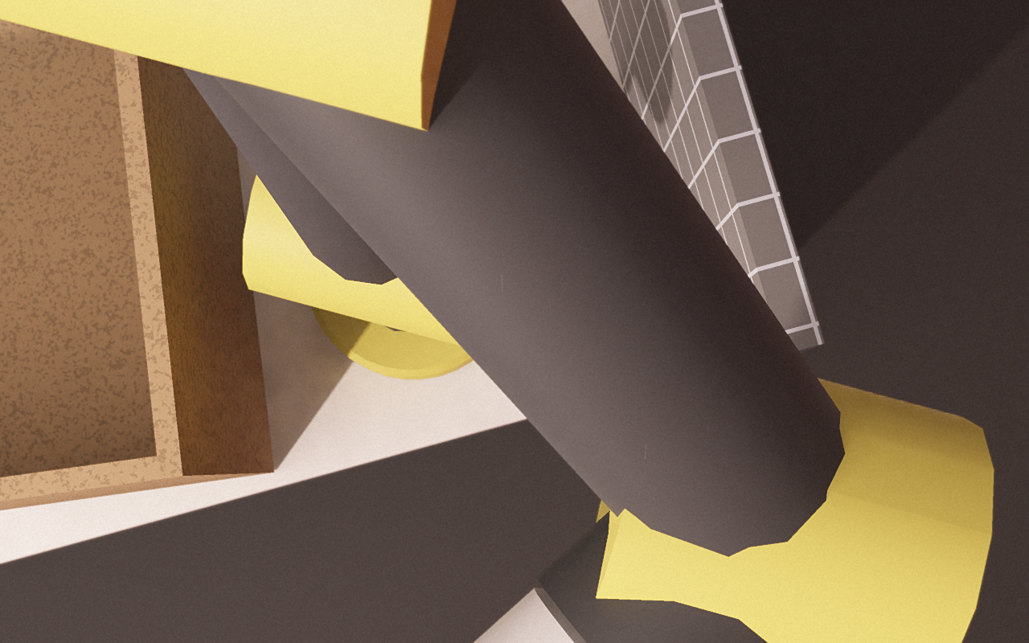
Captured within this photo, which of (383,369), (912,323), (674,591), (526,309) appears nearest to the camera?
(526,309)

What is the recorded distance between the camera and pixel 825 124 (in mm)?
1661

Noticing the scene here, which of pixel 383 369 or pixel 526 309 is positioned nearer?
pixel 526 309

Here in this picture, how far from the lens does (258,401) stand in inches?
29.87

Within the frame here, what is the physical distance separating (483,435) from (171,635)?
0.46 meters

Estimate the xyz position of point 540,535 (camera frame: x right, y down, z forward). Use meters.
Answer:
(0.033, 0.270, 1.600)

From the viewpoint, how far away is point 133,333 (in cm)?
78.5

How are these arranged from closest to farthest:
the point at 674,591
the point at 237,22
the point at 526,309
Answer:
1. the point at 237,22
2. the point at 526,309
3. the point at 674,591

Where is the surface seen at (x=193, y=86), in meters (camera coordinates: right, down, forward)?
(-0.176, -0.129, 0.696)

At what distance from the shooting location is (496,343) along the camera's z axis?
317 mm

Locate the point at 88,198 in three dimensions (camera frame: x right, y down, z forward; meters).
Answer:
(-0.266, -0.077, 0.794)

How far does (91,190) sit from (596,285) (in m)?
0.57

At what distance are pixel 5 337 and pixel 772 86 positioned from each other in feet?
3.75

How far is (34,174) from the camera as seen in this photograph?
0.80m

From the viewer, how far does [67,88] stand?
80.2 cm

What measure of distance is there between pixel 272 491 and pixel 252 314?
867mm

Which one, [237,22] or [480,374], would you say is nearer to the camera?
[237,22]

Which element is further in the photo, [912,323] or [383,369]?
[912,323]

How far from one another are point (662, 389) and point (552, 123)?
8.0 cm

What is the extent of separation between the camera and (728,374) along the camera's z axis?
1.090ft

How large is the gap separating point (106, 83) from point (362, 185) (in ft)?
1.89

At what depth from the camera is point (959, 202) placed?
1.65m

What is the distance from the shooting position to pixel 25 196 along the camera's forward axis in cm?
79.4
